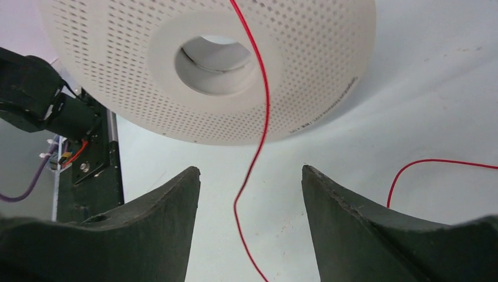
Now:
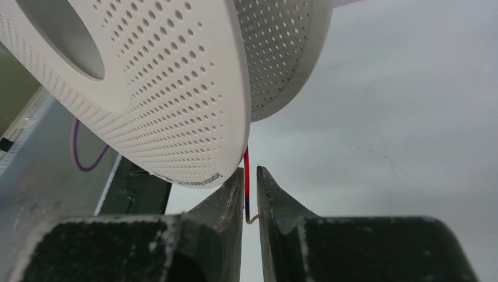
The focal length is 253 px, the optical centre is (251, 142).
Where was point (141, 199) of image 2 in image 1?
[95, 202]
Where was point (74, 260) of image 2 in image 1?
on the gripper
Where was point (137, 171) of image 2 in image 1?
[79, 180]
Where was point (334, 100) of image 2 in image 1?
hidden
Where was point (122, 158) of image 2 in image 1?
[60, 177]
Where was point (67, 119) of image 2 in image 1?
out of view
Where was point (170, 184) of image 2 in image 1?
[119, 174]
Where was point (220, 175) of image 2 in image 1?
moved
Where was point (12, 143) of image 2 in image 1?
out of view
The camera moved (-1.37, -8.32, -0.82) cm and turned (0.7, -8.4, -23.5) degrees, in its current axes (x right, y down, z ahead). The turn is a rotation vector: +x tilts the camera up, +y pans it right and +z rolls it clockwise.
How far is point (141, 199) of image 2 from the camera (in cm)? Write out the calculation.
Same point in image 1: (95, 202)
Lens distortion: small
With the camera's turn undone = (95, 202) rotated by (-0.7, 8.4, 23.5) degrees = (131, 145)
Shift in y = 145 − 199 = -54 px
Pixels from centre = 145 − 142 = 3 px
Depth = (focal length × move down − pixels from centre × move ahead) ÷ shift = (253 × (-8.32) − 3 × (-0.82)) ÷ (-54) = (-2104.96 − (-2.46)) ÷ (-54) = -2102.5 ÷ (-54) = 38.9 cm
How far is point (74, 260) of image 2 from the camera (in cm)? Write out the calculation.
Same point in image 1: it moves with the camera, so can't triangulate
Depth ≈ 3.1 cm
